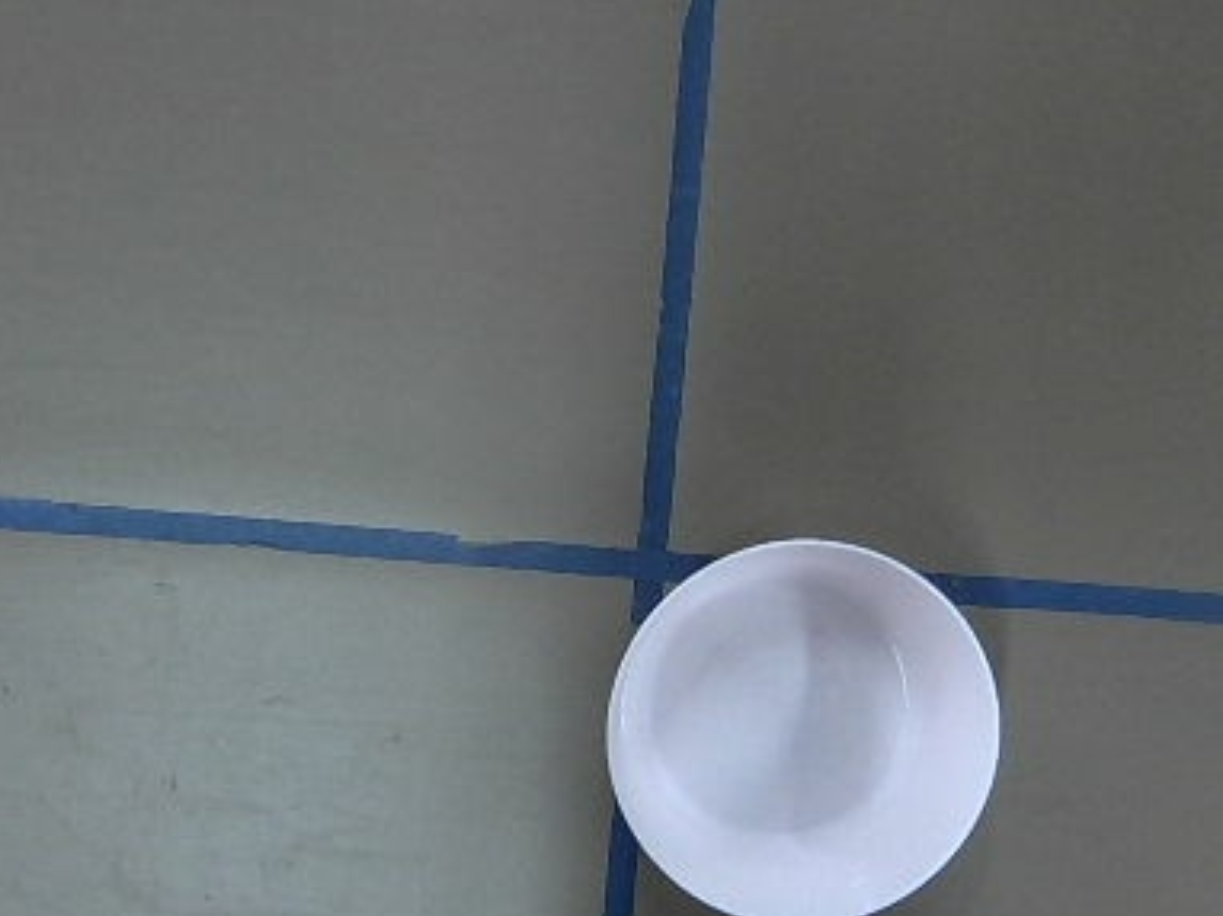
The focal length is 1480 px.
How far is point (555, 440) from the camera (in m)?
0.49
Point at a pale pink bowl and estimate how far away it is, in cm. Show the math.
Location: (808, 735)
Edge pixels: (606, 733), (1000, 733)
Span in pixels = 1000 - 606 = 394 px
Real span ≈ 12.1 cm
Depth = focal length * real span / span in pixels = 1480 * 12.1 / 394 = 45.5 cm
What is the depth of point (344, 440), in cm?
48.9
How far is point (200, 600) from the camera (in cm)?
49.4
